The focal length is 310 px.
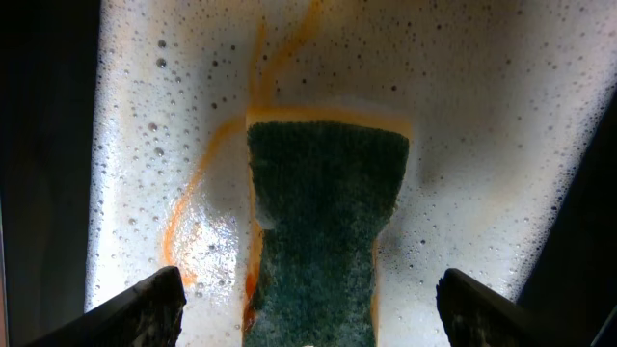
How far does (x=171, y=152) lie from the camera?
118mm

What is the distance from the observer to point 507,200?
12.3 centimetres

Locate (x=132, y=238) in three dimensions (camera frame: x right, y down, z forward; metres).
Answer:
(-0.074, 0.027, 0.129)

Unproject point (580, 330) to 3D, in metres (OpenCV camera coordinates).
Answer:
(0.120, 0.070, 0.139)

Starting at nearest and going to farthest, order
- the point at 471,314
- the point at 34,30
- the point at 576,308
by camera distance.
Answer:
the point at 471,314
the point at 34,30
the point at 576,308

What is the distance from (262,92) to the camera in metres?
0.111

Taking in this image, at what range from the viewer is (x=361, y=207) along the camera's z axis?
0.099 metres

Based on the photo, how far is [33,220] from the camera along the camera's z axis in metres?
0.123

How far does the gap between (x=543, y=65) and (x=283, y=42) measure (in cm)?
9.1

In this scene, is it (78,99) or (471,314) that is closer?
(471,314)

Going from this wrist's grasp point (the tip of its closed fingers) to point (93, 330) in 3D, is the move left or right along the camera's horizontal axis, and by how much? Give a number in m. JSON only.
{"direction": "left", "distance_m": 0.040}

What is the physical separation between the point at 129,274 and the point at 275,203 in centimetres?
8.2

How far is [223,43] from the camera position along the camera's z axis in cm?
10.7

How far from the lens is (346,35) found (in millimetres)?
106

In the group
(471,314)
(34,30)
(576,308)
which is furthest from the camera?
(576,308)

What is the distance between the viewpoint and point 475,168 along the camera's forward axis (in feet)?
0.390

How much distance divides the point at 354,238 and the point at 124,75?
3.86 inches

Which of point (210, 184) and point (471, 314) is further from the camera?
point (210, 184)

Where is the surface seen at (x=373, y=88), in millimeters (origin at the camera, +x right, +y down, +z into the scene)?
(22, -30, 110)

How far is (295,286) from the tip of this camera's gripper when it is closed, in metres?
0.013

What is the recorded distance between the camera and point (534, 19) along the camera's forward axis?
4.10 inches

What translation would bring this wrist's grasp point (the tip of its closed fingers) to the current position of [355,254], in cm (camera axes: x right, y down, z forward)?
(1.6, -0.7, 0.8)

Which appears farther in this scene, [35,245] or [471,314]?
[35,245]

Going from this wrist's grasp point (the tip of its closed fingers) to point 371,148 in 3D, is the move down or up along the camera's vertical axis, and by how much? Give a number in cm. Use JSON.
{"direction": "up", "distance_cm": 4.1}

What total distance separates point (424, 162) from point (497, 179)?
0.030 m

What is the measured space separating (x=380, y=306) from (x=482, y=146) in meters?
0.079
